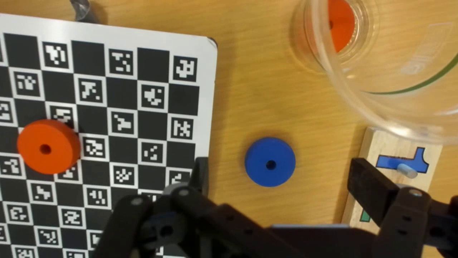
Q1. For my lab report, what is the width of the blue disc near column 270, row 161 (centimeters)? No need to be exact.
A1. 4 cm.

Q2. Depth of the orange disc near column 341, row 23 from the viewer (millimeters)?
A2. 168 mm.

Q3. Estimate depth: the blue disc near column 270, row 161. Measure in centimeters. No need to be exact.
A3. 20 cm.

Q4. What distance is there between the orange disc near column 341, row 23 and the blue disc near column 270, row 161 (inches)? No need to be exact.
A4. 4 in.

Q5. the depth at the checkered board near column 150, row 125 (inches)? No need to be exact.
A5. 7 in.

